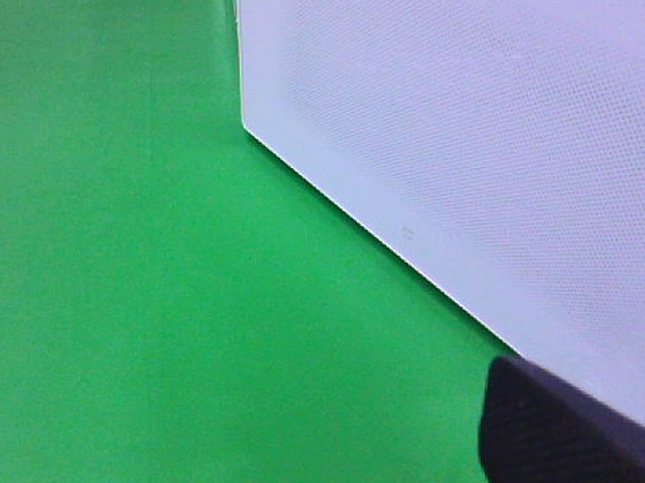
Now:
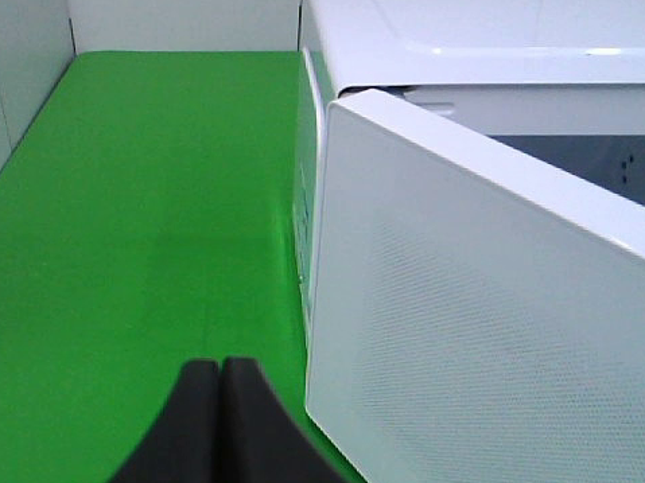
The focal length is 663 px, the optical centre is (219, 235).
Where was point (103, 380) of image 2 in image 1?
[62, 124]
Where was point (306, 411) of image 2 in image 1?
[244, 127]
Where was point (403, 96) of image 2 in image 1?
out of view
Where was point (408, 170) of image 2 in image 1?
out of view
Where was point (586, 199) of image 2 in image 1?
out of view
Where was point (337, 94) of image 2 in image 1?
out of view
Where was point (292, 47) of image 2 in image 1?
out of view
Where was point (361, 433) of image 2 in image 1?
[289, 131]
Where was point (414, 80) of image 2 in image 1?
out of view
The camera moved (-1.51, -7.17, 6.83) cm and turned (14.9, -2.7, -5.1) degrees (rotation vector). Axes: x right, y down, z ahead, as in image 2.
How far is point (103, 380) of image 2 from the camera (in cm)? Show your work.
In image 1: (62, 124)
Lens distortion: small
Corrected for the turn = (62, 124) rotated by (-14.9, 2.7, 5.1) degrees = (99, 286)
Parallax in y = 286 - 380 = -94 px
Pixels from centre = 286 - 235 = 51 px
Depth = (focal length · move down - pixels from centre · move ahead) / parallax = (663 · (-7.17) - 51 · 6.83) / (-94) = (-4753.71 - 348.33) / (-94) = -5102.04 / (-94) = 54.3 cm
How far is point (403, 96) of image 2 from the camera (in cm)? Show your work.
In image 1: out of view, so can't triangulate
Depth by eye ≈ 37.6 cm
